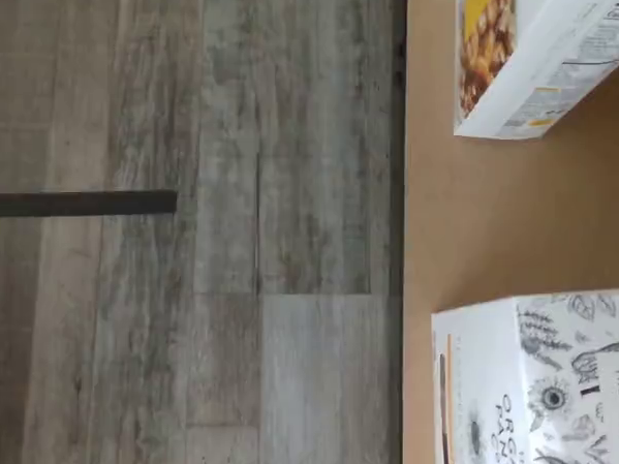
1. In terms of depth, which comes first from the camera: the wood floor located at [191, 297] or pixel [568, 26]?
pixel [568, 26]
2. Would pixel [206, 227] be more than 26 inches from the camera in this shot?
no
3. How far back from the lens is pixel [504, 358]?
roughly 9.2 inches
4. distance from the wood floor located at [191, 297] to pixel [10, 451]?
roughly 6.6 inches
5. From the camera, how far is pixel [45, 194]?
roughly 19.3 inches
